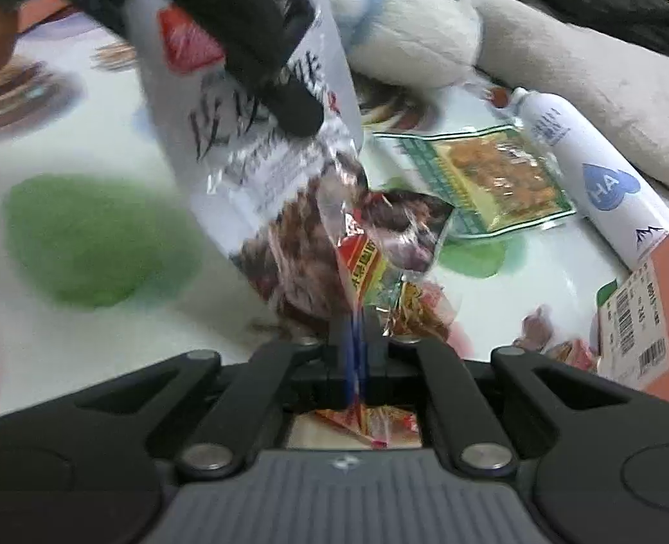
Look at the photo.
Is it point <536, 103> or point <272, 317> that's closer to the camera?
Point <272, 317> is in front.

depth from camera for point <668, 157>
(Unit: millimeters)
Roughly 424 millimetres from the viewpoint.

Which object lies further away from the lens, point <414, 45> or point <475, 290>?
I think point <414, 45>.

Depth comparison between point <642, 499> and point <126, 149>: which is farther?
Point <126, 149> is further.

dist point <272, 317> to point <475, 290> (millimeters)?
~126 millimetres

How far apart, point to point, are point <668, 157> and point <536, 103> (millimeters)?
It comes to 196 millimetres.

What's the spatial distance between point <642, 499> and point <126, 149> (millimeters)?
My estimate is 282 millimetres.

